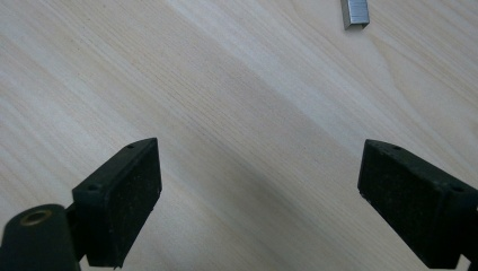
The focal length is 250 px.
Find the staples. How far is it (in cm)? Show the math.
Position in the image: (354, 12)
Edges: (343, 14), (367, 11)
Apparent span = √((367 - 343)² + (14 - 11)²) = 24 px
Real span ≈ 1.4 cm
Depth = focal length · real span / apparent span = 250 · 1.4 / 24 = 14.6 cm
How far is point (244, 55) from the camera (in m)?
0.155
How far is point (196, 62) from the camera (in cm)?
15.3
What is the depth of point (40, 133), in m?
0.146
